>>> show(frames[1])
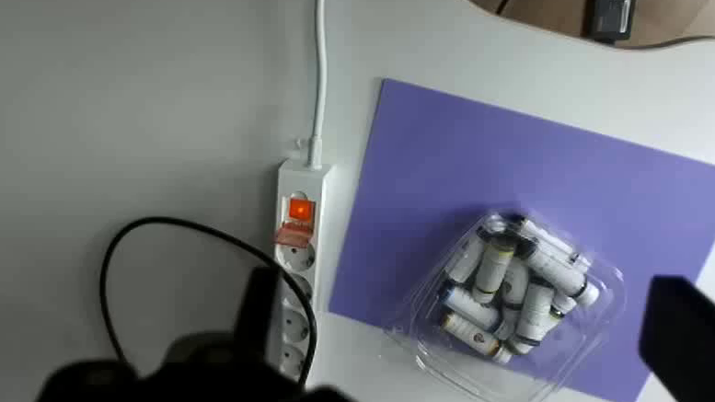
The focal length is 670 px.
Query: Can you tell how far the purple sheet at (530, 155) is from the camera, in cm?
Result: Roughly 62.0 centimetres from the viewpoint.
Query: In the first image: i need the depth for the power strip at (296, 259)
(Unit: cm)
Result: The depth is 67.7 centimetres.
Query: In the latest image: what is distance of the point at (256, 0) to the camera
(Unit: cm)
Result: Roughly 61.9 centimetres.
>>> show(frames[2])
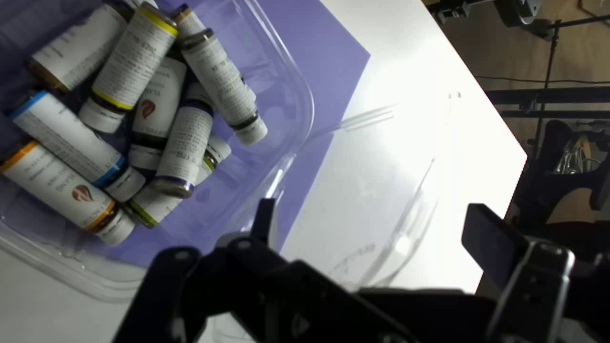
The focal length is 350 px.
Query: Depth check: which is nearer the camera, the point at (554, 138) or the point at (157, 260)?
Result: That's the point at (157, 260).
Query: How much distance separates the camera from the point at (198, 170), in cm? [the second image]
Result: Looks like 22.5 centimetres.
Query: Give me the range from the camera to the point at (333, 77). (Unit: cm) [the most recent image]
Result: The point at (333, 77) sits about 33.1 centimetres away.
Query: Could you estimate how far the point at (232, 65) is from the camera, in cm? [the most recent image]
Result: I'd say 22.7 centimetres.
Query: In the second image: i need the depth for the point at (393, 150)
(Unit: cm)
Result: Close to 39.8 centimetres.
